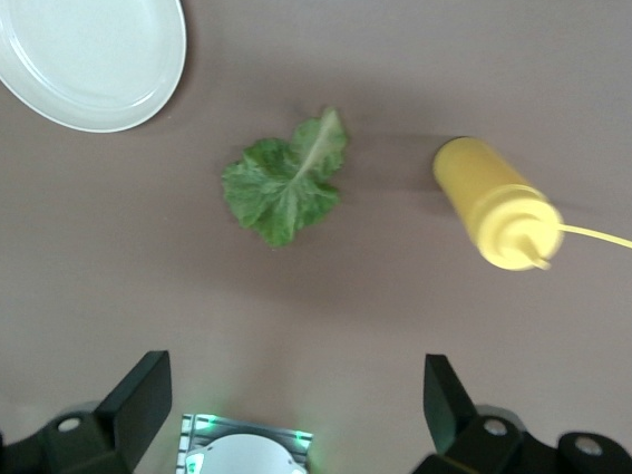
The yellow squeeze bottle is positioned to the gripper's right.
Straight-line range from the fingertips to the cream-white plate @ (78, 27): 0.416 m.
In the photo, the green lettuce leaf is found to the left of the gripper.
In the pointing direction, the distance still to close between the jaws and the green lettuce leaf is 0.317 m.
